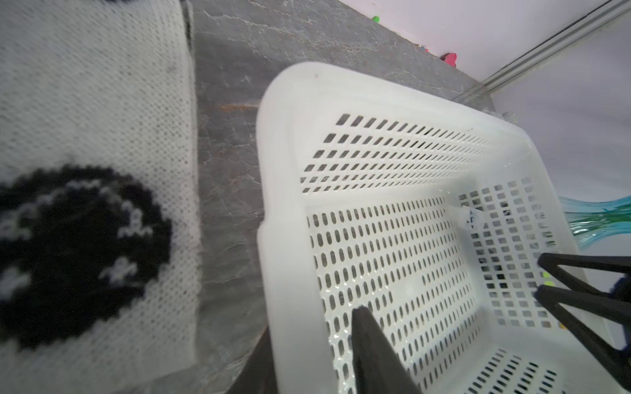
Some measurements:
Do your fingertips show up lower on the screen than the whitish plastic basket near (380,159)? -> yes
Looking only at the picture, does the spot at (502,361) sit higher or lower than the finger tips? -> lower
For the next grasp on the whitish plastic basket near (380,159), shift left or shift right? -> right
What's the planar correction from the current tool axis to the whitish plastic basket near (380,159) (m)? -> right by 0.048 and up by 0.034
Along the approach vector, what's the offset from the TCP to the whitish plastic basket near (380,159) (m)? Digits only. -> 0.099
